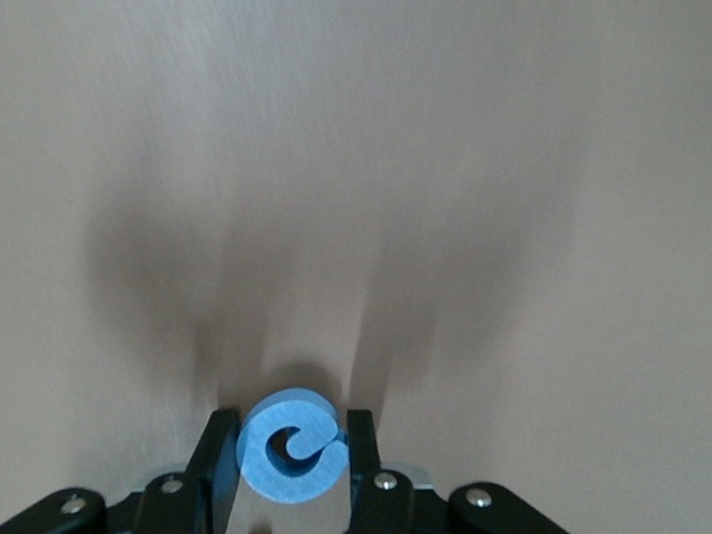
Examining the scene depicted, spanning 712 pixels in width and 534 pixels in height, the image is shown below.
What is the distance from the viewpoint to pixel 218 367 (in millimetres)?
158

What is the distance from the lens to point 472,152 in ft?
0.511

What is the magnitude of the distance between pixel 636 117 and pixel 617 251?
4.0 cm

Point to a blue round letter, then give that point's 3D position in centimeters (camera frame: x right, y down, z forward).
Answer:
(290, 445), at (-1.8, 4.9, 15.0)

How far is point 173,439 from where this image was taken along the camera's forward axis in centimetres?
16.0

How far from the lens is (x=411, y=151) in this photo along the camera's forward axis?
154 mm

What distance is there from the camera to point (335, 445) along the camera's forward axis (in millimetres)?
151

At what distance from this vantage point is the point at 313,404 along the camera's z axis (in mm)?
148

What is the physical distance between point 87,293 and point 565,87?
15.0cm

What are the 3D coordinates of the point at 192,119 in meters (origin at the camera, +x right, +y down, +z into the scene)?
(-0.046, -0.041, 0.145)

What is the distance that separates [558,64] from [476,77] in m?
0.024

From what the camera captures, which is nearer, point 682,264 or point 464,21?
point 464,21

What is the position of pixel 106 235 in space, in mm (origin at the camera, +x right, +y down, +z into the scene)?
(-71, -9, 147)

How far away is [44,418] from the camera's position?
15.5 cm

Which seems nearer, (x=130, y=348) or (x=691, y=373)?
(x=130, y=348)

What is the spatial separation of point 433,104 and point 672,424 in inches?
5.09

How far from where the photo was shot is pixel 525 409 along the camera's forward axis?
0.566 feet
